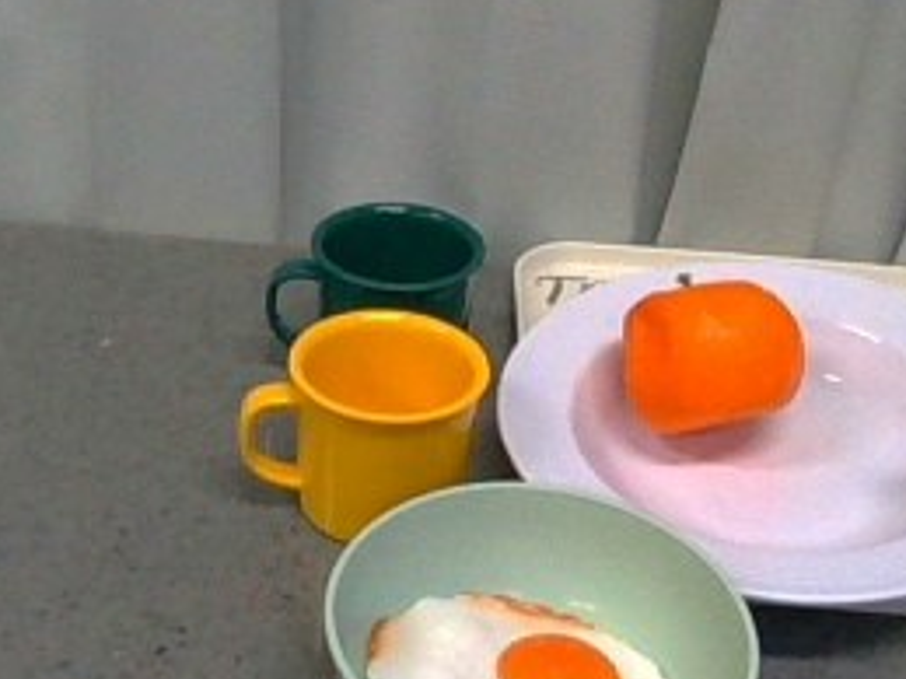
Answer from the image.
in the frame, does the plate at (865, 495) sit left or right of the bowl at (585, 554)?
Right
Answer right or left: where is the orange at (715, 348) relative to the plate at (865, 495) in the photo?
Left
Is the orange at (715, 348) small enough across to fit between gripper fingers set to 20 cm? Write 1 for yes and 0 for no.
1
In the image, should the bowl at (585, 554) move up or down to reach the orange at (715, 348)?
Up
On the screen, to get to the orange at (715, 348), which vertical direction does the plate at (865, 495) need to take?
Up
